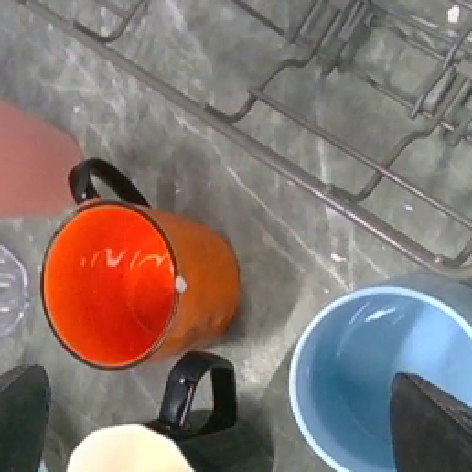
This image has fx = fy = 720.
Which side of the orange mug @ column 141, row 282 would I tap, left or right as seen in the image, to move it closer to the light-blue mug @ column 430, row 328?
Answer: left
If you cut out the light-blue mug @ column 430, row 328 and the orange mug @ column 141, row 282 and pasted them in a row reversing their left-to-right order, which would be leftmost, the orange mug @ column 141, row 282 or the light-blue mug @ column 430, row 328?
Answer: the light-blue mug
